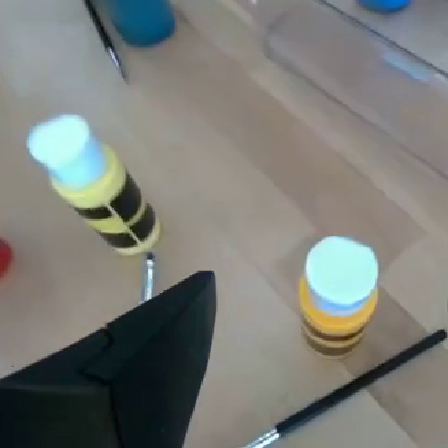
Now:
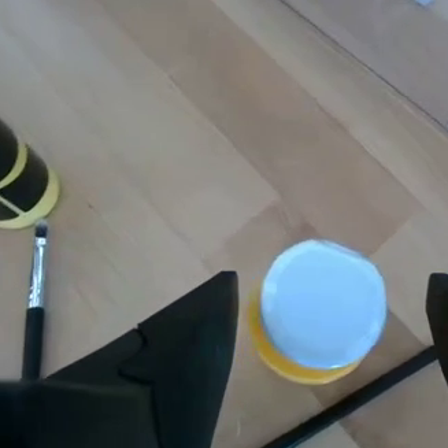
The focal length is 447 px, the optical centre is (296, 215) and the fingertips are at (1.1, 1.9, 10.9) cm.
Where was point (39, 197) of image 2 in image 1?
[150, 231]
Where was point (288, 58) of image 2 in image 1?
[320, 127]
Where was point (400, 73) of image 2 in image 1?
[405, 133]
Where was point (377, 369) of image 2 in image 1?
[393, 350]
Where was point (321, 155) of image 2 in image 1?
[346, 197]
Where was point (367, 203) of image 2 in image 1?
[383, 231]
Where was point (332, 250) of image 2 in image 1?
[343, 241]
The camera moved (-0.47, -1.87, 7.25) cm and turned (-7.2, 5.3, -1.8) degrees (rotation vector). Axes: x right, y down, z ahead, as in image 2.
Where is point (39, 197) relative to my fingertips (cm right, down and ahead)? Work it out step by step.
In image 1: (150, 231)
Lens distortion: small
With the camera's turn undone = (150, 231) rotated by (7.2, -5.3, 1.8) degrees = (102, 169)
Parallax in x = 102 - 39 = 63 px
Pixels from centre = 102 - 296 = -194 px
Depth = (focal length × move right - pixels from centre × move ahead) / parallax = (447 × (-0.47) - (-194) × 7.25) / 63 = (-210.09 - (-1406.5)) / 63 = 1196.41 / 63 = 19.0 cm
Right of the camera ≈ -11.1 cm
Down from the camera ≈ -0.7 cm
Offset = (right, down, depth) - fingertips = (-11.1, -0.7, 19.0) - (1.1, 1.9, 10.9) = (-12.2, -2.6, 8.1) cm
Between the fingers? no
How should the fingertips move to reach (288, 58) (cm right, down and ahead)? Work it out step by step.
In image 1: (320, 127)
Lens distortion: small
With the camera's turn undone = (320, 127) rotated by (7.2, -5.3, 1.8) degrees = (282, 67)
Parallax in y = 67 - 58 = 9 px, too small to triangulate
Estimated depth ≈ 23.4 cm
Right of the camera = (x - centre x) × depth / focal length = (288 - 296) × 23.4 / 447 = -0.4 cm
Down from the camera = (y - centre y) × depth / focal length = (58 - 215) × 23.4 / 447 = -8.2 cm
Offset = (right, down, depth) - fingertips = (-0.4, -8.2, 23.4) - (1.1, 1.9, 10.9) = (-1.5, -10.1, 12.5) cm
Between the fingers? no
